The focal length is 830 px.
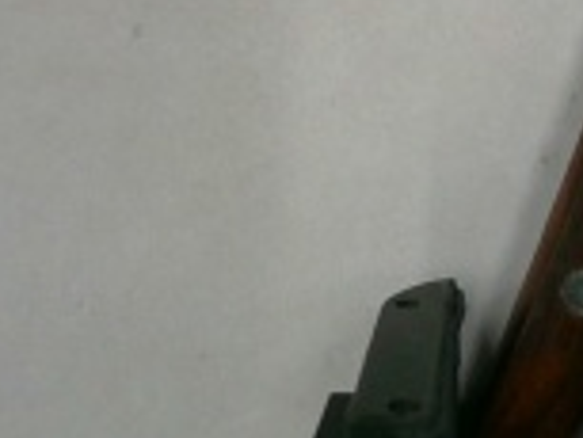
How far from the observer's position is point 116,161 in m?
0.12

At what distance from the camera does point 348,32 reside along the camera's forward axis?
11.2 cm

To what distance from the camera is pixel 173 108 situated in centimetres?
11.8

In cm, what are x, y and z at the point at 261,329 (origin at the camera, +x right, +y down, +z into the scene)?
(-0.4, 1.5, 11.5)

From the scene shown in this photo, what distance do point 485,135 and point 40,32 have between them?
61mm

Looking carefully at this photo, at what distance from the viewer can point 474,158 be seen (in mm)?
108

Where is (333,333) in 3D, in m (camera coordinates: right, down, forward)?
(0.006, 0.015, 0.112)

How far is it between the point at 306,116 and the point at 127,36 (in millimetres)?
26

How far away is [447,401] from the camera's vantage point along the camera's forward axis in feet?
0.23

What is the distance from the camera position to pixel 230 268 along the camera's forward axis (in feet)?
0.38

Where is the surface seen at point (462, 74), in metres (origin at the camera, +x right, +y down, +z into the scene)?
(0.022, -0.019, 0.108)

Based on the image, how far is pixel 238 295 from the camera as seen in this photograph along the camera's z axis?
116 millimetres

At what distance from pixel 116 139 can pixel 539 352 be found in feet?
0.21

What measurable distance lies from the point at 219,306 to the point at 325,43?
0.04m

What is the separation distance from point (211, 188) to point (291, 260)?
0.047 ft

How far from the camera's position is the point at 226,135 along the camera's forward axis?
116 mm

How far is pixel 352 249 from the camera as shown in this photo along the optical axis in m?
0.11

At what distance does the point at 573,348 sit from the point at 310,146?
0.150 ft
